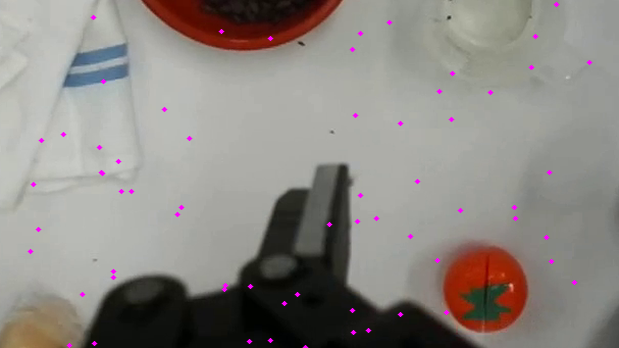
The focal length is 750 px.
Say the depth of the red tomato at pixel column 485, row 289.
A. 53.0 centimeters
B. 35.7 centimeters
A
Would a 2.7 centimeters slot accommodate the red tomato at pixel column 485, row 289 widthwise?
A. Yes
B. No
B
